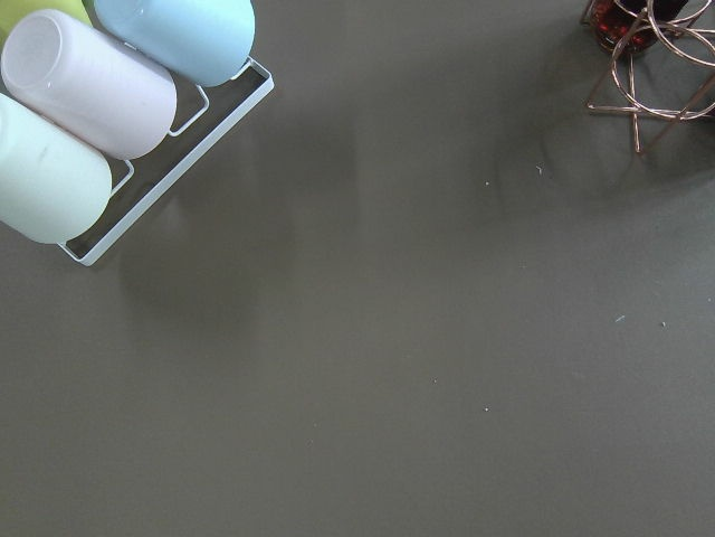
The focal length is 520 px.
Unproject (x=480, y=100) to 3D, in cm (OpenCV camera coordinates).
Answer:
(10.9, -15.1, 46.0)

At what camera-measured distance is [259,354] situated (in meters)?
0.40

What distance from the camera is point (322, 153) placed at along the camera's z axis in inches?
17.72

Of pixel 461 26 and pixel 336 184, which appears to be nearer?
pixel 336 184

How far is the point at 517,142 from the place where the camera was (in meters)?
0.45

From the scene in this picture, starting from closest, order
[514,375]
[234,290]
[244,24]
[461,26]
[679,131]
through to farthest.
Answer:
[244,24]
[514,375]
[234,290]
[679,131]
[461,26]

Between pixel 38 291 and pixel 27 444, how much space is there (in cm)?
12.0

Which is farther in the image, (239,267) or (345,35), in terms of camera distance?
(345,35)

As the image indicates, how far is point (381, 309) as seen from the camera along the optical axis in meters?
0.41

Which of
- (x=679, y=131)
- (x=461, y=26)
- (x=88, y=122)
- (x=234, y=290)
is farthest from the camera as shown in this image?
(x=461, y=26)

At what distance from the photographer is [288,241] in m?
0.43

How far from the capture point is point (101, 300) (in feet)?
1.38

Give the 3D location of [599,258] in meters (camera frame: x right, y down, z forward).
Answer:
(0.193, -0.010, 0.416)

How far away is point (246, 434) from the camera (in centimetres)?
38.7

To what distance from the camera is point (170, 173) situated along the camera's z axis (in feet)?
1.43

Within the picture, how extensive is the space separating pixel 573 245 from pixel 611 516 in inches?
7.91

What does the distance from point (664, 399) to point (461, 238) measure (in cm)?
19.1

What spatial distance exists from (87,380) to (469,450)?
0.29 meters

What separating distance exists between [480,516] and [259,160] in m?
0.33

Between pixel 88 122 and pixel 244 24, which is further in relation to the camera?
pixel 244 24

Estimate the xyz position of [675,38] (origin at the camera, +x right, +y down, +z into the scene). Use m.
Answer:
(0.288, -0.211, 0.468)

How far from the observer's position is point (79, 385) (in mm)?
401

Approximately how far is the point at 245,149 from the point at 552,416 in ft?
1.08
